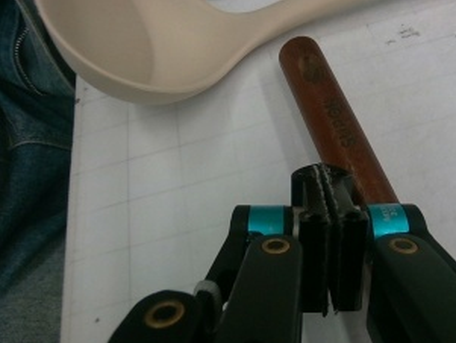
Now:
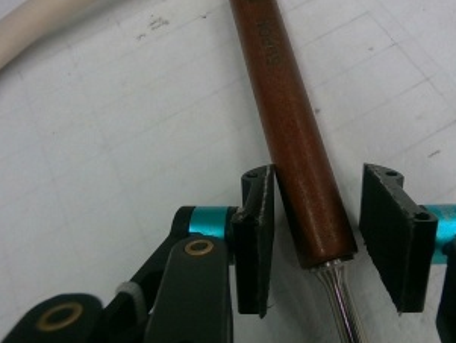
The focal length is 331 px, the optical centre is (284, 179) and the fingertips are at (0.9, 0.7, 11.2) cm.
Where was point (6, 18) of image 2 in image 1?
[282, 3]
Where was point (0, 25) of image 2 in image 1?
[275, 7]
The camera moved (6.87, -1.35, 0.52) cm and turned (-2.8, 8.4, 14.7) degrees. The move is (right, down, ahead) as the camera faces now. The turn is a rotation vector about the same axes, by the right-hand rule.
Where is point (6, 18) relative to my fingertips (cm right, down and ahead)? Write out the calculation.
Same point in image 1: (282, 3)
Lens distortion: small
Without the rotation = (282, 3) rotated by (2.8, -8.4, -14.7) degrees = (184, -9)
Parallax in x = 184 - 6 = 178 px
Pixels from centre = 184 - 284 = -100 px
Depth = (focal length * move right - pixels from centre * move ahead) / parallax = (331 * 6.87 - (-100) * 0.52) / 178 = (2273.97 - (-52)) / 178 = 2325.97 / 178 = 13.1 cm
Right of the camera = (x - centre x) * depth / focal length = (6 - 284) * 13.1 / 331 = -11.0 cm
Down from the camera = (y - centre y) * depth / focal length = (18 - 179) * 13.1 / 331 = -6.4 cm
From the fingertips = (right, down, depth) - fingertips = (-11.0, -6.4, 13.1) - (0.9, 0.7, 11.2) = (-11.9, -7.1, 1.9) cm
Is that point where the fingertips would close? no
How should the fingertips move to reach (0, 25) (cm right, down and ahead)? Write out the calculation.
Same point in image 1: (275, 7)
Lens distortion: small
Without the rotation = (275, 7) rotated by (2.8, -8.4, -14.7) degrees = (177, -4)
Parallax in x = 177 - 0 = 177 px
Pixels from centre = 177 - 284 = -107 px
Depth = (focal length * move right - pixels from centre * move ahead) / parallax = (331 * 6.87 - (-107) * 0.52) / 177 = (2273.97 - (-55.64)) / 177 = 2329.61 / 177 = 13.2 cm
Right of the camera = (x - centre x) * depth / focal length = (0 - 284) * 13.2 / 331 = -11.3 cm
Down from the camera = (y - centre y) * depth / focal length = (25 - 179) * 13.2 / 331 = -6.1 cm
From the fingertips = (right, down, depth) - fingertips = (-11.3, -6.1, 13.2) - (0.9, 0.7, 11.2) = (-12.2, -6.8, 2.0) cm
Is that point where the fingertips would close? no
